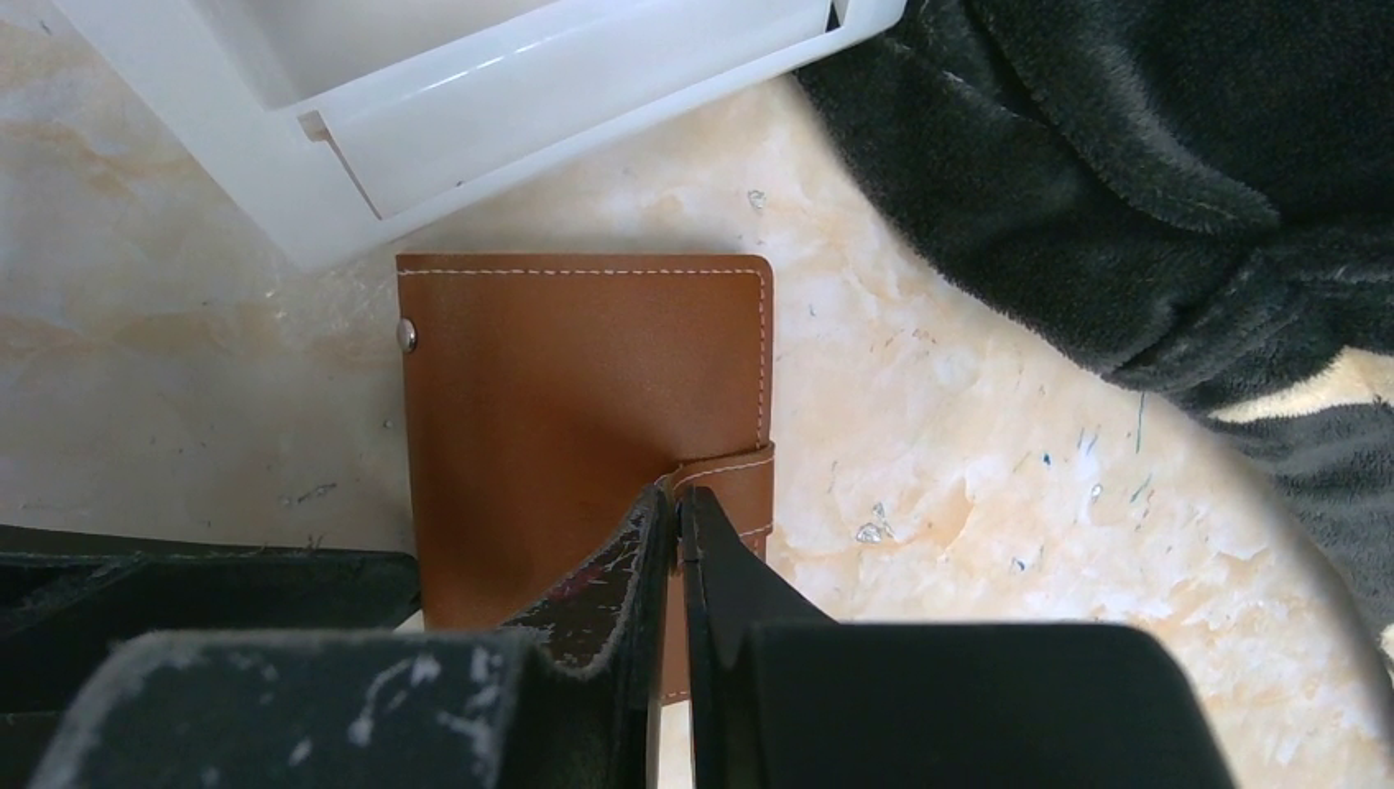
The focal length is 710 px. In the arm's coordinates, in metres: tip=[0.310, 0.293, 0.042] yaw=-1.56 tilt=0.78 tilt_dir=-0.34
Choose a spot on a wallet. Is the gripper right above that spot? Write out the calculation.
Wallet: pixel (587, 360)
Spot straight below the gripper: (646, 469)
Error right in the picture: about -0.018 m
Error up in the picture: about 0.028 m
Picture right, in the arm's axes = (cos(yaw), sin(yaw)) = (cos(-1.56), sin(-1.56)) = (0.011, -1.000)
Picture up, in the arm's axes = (-sin(yaw), cos(yaw)) = (1.000, 0.011)
Move = error right * picture right + error up * picture up = -0.018 * (0.011, -1.000) + 0.028 * (1.000, 0.011) = (0.028, 0.018) m
Target = tip + move = (0.310, 0.293) + (0.028, 0.018) = (0.338, 0.311) m
Distance to move = sqrt(0.028^2 + 0.018^2) = 0.033 m
Lined up (within 0.02 m)? 0.033 >= 0.02, so no
